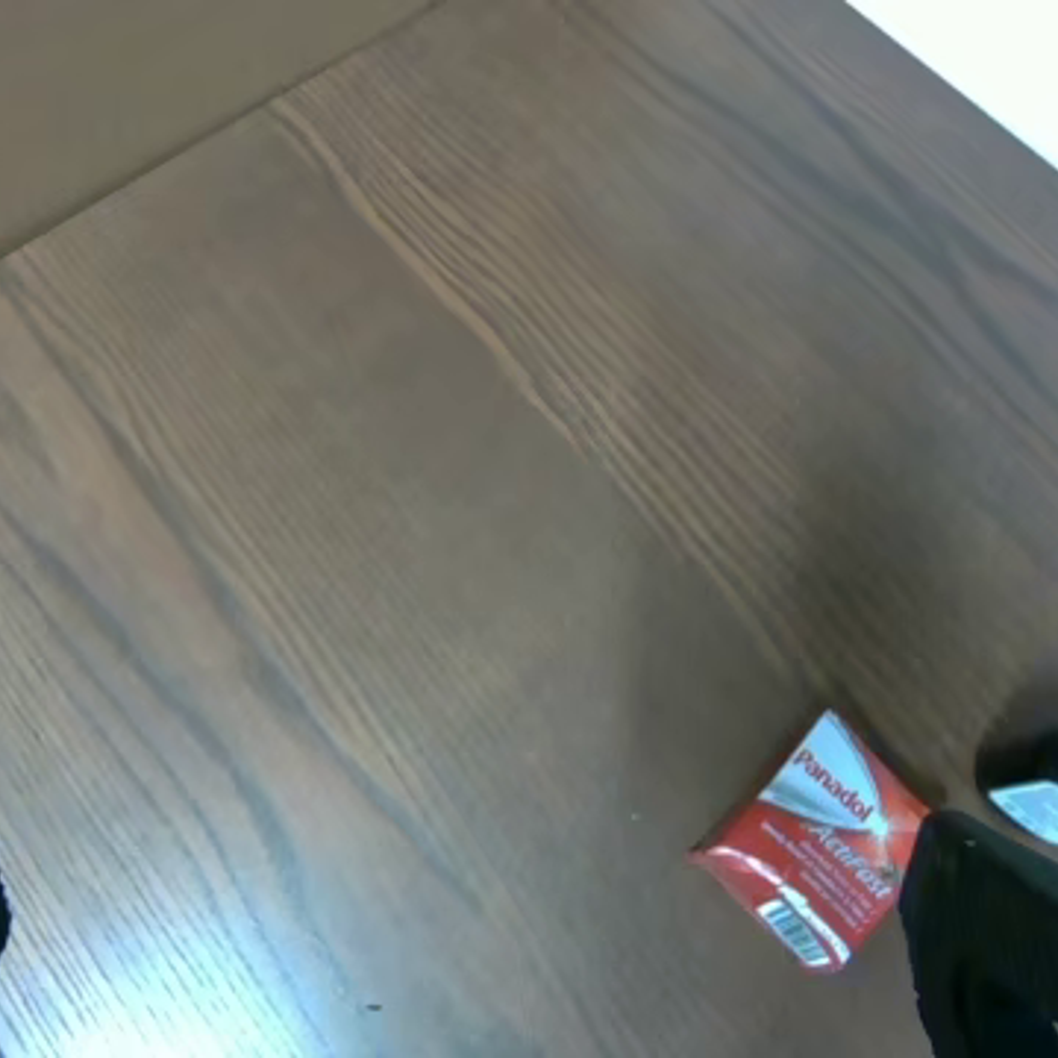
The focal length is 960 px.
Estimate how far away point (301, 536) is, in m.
0.486
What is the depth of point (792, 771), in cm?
41.2
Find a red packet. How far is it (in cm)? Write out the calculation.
Pixel: (812, 853)
Edges: (758, 918), (894, 776)
Size in pixels = √((894 - 758)² + (918 - 776)²) = 197 px
Real size ≈ 8.5 cm
Distance from the camera = focal length · real size / size in pixels = 960 · 8.5 / 197 = 41.4 cm
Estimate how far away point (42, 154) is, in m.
0.567
